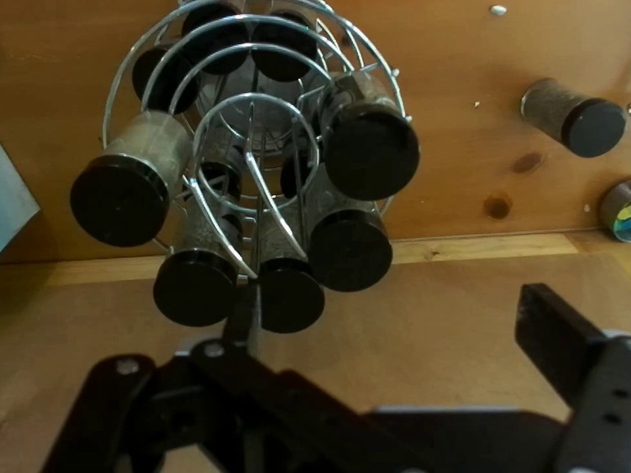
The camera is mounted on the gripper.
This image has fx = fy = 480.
- farther object (the point at [560, 127] | the point at [293, 23]): The point at [560, 127]
- nearer the camera, the point at [195, 104] or the point at [553, 364]: The point at [553, 364]
- measured depth of the point at [141, 351]: 37 centimeters
- the point at [445, 307] depth (from camera): 42 centimeters
